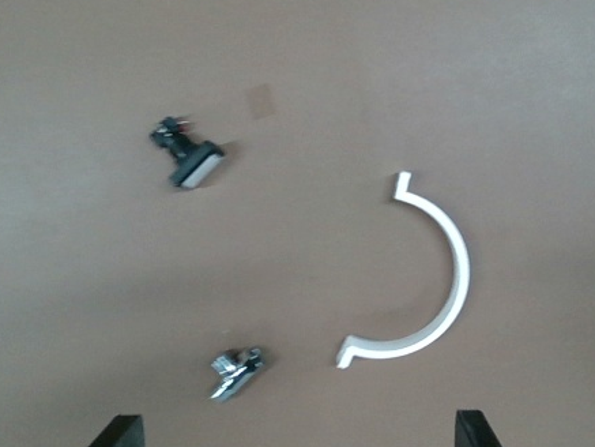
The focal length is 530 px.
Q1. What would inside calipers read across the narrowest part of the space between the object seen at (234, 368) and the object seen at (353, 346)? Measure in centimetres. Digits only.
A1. 7.1

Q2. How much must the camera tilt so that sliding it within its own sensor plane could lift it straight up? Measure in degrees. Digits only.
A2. 83

